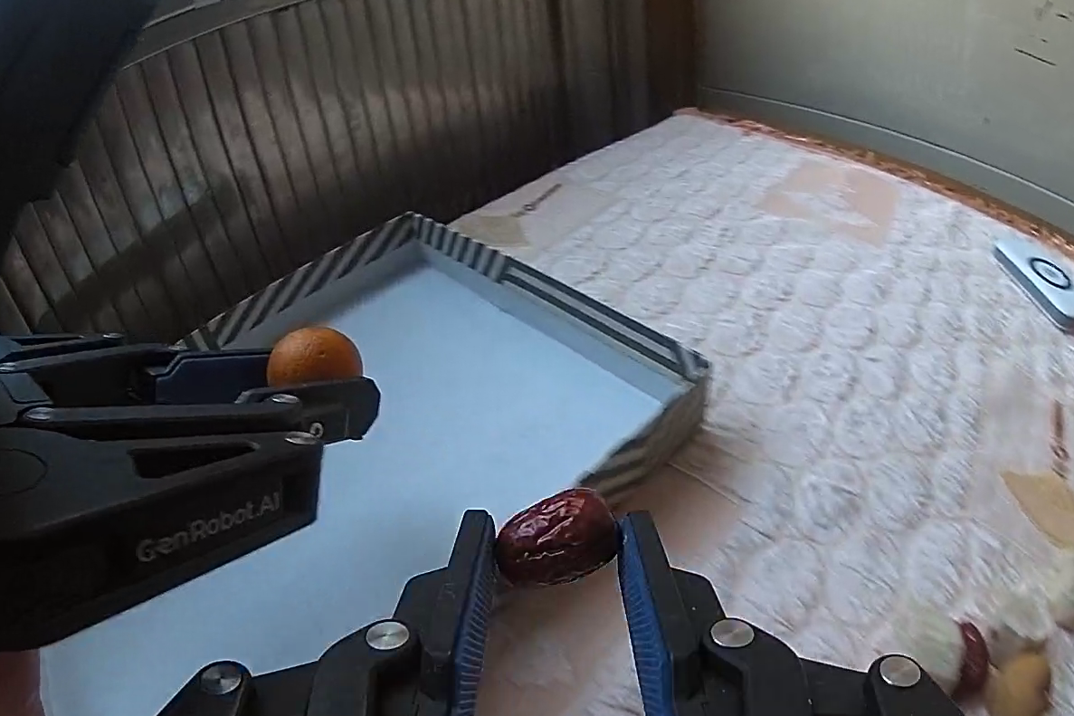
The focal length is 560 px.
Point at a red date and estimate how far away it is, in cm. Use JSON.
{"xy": [556, 549], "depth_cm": 11.2}
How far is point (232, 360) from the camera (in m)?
0.16
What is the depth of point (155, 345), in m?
0.14
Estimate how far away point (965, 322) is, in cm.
27.0
